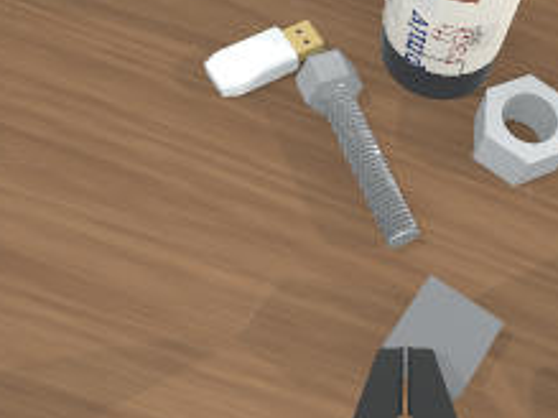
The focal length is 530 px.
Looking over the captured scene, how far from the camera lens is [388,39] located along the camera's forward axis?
19.4 centimetres

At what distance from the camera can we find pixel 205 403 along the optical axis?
16.3 centimetres

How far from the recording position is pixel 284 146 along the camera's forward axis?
0.196 metres

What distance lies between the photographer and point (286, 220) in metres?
0.185

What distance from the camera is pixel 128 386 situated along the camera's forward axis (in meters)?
0.168

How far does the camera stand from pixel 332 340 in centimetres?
16.6

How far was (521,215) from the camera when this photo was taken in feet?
0.578
